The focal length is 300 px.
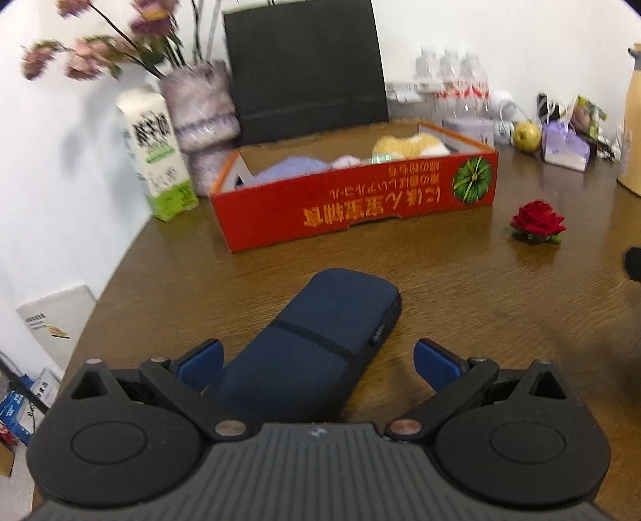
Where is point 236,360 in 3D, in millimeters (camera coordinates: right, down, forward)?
(-49, 55, 168)

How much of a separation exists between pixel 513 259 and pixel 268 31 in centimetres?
48.2

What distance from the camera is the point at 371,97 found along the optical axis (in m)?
0.454

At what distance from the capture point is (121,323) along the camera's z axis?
0.252 meters

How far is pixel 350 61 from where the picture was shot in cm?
41.5

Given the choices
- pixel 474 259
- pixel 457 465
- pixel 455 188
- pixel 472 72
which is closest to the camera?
pixel 457 465

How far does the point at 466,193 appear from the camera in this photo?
313 mm

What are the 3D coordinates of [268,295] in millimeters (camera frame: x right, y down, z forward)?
(-43, 24, 255)

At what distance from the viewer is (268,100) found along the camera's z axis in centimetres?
43.9

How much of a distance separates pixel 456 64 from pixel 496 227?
50.3 cm

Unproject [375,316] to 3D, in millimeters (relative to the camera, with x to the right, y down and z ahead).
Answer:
(34, 30, 178)

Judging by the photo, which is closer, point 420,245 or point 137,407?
point 137,407

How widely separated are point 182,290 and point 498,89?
0.826 meters

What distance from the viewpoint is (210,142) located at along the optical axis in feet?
1.454

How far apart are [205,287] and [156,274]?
91 mm

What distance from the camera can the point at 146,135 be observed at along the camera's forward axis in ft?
1.248

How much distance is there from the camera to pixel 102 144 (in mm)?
493

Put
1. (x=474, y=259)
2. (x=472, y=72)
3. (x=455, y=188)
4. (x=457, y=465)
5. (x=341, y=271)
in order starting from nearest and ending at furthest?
(x=457, y=465) → (x=341, y=271) → (x=474, y=259) → (x=455, y=188) → (x=472, y=72)

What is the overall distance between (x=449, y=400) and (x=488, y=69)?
0.812 meters

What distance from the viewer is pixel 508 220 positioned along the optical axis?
29.2cm

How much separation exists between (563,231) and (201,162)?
0.553 m

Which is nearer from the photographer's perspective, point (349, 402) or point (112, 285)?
point (349, 402)

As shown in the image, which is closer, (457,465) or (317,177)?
(457,465)
